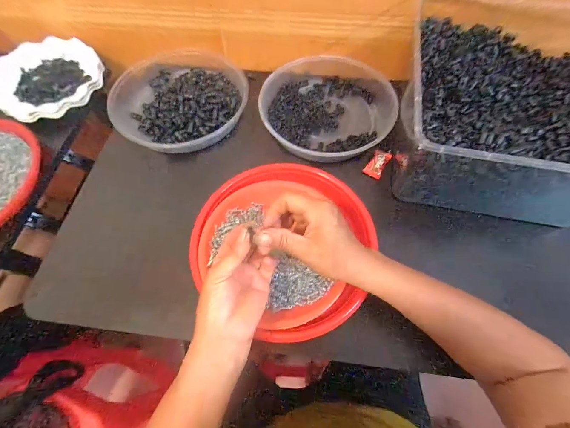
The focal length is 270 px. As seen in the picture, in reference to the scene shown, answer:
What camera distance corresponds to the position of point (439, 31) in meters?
0.41

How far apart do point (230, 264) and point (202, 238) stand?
0.12m

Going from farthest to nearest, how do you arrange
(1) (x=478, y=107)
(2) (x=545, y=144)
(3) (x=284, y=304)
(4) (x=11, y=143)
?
(4) (x=11, y=143)
(1) (x=478, y=107)
(2) (x=545, y=144)
(3) (x=284, y=304)

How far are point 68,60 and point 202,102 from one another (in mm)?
309

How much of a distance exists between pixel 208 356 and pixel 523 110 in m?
0.55

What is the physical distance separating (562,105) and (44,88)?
863 millimetres

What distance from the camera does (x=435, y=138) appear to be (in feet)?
1.10

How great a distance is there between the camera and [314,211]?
0.851 feet

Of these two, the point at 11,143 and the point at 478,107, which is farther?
the point at 11,143

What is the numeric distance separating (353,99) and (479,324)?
16.06 inches

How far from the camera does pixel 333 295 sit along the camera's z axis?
325 mm

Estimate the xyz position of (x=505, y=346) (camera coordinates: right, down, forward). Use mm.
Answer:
(204, 122, 248)

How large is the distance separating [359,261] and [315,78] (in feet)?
1.32

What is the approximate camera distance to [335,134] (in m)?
0.47

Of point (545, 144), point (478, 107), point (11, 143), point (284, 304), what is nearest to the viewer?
point (284, 304)

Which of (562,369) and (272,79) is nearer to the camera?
(562,369)

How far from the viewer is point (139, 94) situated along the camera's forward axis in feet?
1.66

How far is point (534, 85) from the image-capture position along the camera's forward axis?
42.0 cm

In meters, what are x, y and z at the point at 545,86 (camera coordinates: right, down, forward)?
(0.402, -0.195, 0.414)

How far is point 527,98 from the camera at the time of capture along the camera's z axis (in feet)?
1.37

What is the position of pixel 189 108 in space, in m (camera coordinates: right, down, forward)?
(-0.164, -0.178, 0.460)

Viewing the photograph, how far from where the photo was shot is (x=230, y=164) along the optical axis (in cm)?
48.1

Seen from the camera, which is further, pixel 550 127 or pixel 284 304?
pixel 550 127
